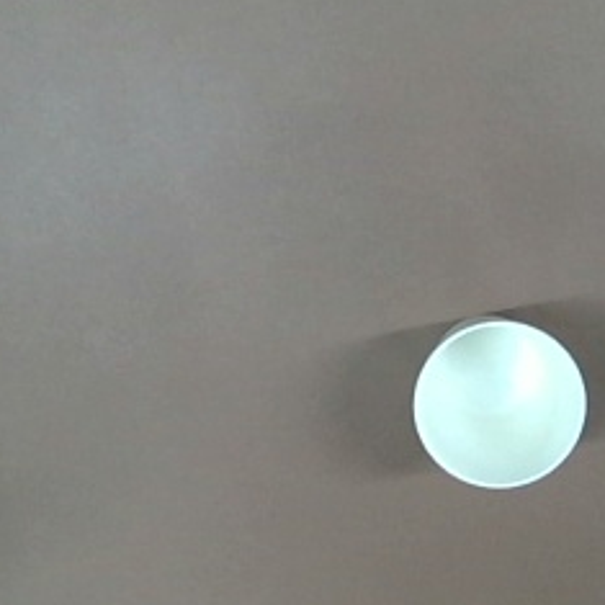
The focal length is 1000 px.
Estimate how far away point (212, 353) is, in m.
0.536
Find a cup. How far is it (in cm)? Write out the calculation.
Location: (498, 390)
Opposite edges: (462, 480), (536, 330)
Apparent size = sqrt((536 - 462)^2 + (480 - 330)^2) = 167 px
Physical size ≈ 8.3 cm
Depth = focal length * physical size / apparent size = 1000 * 8.3 / 167 = 49.7 cm
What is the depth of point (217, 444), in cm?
54.4
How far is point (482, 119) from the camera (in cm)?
51.1
